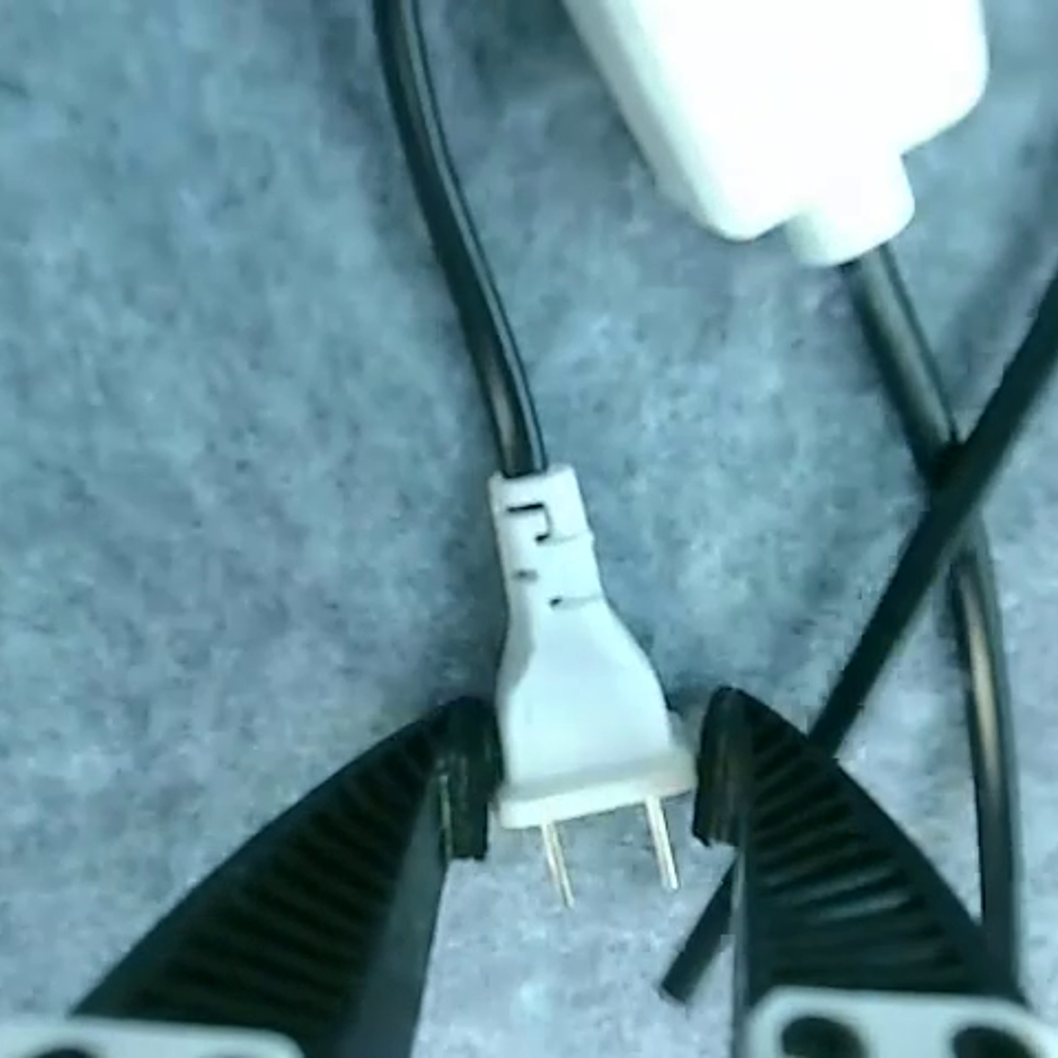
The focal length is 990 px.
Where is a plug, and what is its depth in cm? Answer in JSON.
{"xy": [591, 748], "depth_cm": 10.7}
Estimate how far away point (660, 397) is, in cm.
10.5
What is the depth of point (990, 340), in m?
0.107
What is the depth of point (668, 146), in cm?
8.3
